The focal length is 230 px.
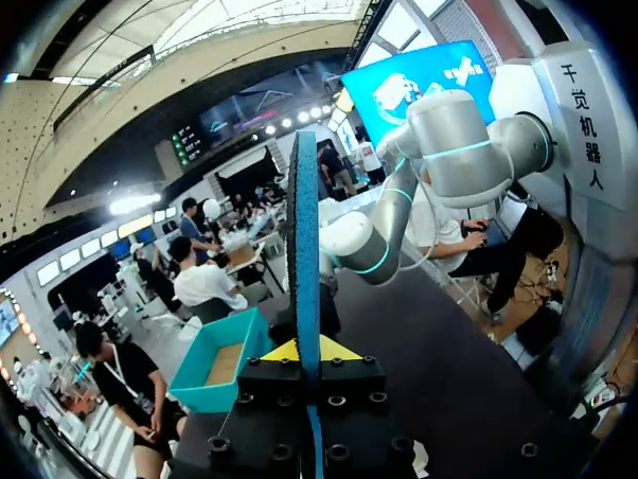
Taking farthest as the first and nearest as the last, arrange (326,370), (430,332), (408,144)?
(430,332) > (408,144) > (326,370)

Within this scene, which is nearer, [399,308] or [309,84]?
[399,308]

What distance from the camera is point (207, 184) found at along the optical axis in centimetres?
619.9

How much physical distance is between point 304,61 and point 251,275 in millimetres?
5680

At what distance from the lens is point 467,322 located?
490 millimetres

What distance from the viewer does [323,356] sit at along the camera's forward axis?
0.09 metres

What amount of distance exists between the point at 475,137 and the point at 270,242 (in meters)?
2.53

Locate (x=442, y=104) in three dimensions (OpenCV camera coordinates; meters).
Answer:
(0.169, -0.187, 0.232)

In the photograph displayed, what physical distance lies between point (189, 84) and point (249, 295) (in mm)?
5430

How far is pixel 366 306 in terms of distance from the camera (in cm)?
77.1

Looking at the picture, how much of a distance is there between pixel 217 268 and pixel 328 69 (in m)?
5.85

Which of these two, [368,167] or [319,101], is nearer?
[368,167]

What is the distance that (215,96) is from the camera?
483.2cm

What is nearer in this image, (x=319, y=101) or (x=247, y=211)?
(x=247, y=211)

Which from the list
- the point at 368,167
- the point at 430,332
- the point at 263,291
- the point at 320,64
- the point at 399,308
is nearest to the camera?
the point at 430,332

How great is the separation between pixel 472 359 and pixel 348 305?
51.0 cm

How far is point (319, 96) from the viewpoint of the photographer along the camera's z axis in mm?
5197

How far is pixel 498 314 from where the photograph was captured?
108.9 centimetres

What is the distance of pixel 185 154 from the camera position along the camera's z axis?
18.259ft

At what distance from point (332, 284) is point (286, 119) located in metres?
6.48

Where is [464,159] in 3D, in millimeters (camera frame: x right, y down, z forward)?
(200, -112, 247)

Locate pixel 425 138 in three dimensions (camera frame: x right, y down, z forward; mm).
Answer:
(156, -150, 280)

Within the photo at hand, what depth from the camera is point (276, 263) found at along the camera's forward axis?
2.59 meters
